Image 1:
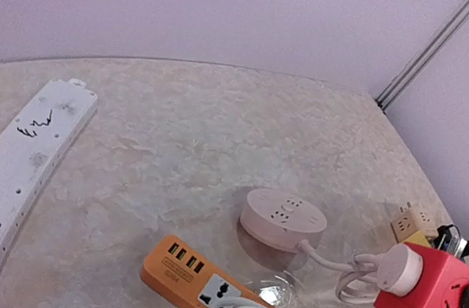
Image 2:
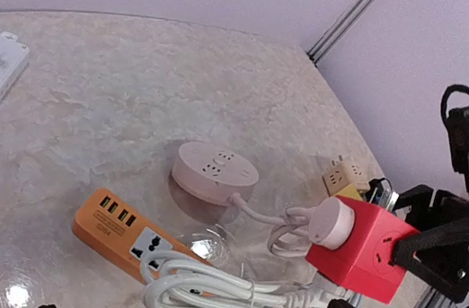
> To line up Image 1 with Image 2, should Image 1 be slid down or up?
up
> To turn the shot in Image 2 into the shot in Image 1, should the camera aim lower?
no
